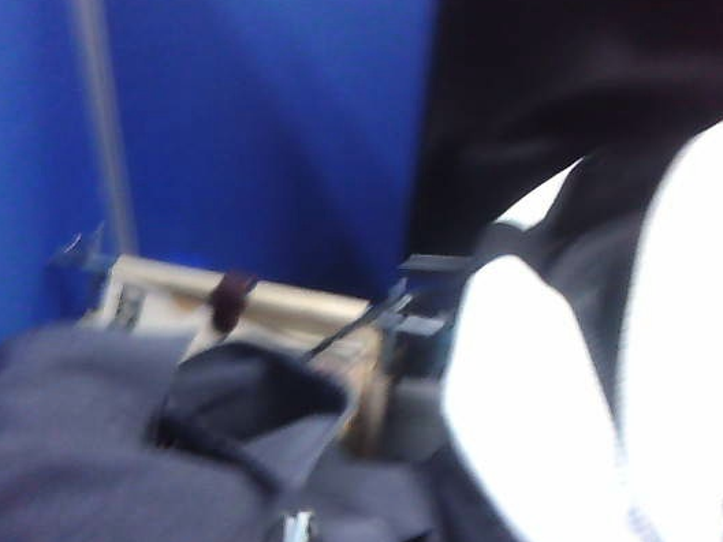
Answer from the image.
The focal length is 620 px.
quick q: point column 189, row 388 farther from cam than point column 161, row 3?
no
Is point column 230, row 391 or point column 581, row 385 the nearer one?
point column 581, row 385
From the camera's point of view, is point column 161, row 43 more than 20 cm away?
yes
